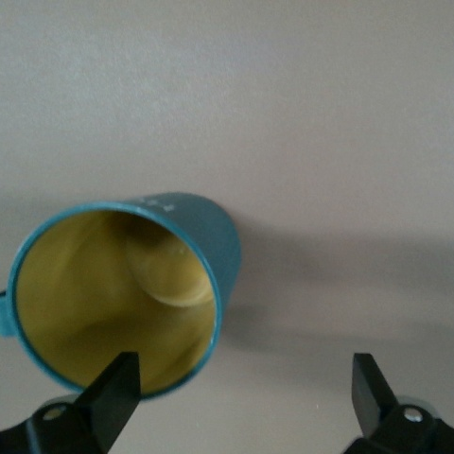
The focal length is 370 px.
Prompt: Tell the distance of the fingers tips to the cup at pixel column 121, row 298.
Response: Around 99 millimetres

